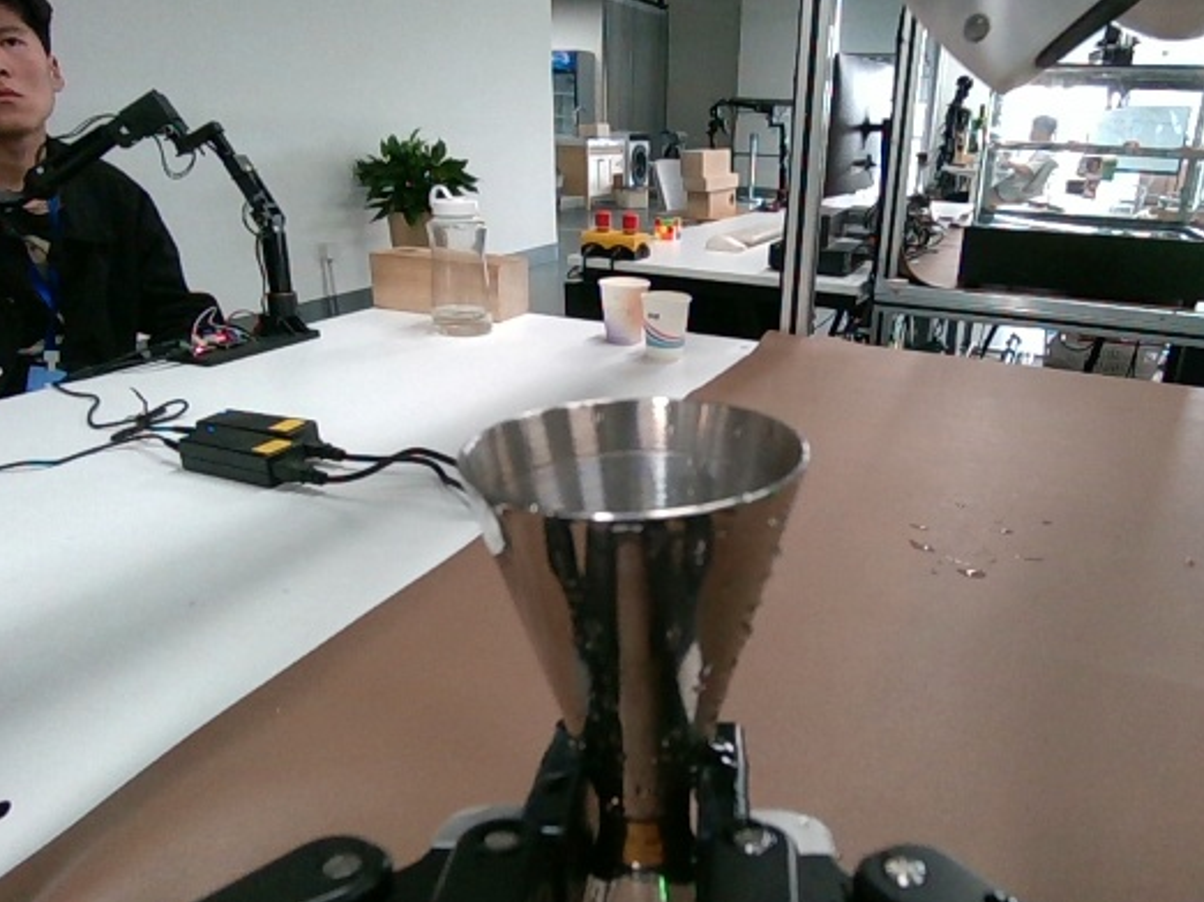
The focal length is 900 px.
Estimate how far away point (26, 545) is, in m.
0.667
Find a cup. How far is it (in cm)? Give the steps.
Pixel: (621, 294)
Edges: (625, 277), (625, 344)
Size in the image = 344 - 277 = 67 px
Physical size: about 9.7 cm
Depth = focal length * physical size / size in the image = 900 * 9.7 / 67 = 130.3 cm
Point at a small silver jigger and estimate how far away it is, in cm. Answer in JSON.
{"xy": [621, 628], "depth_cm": 11.0}
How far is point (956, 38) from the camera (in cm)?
33.3
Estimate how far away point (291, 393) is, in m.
1.034
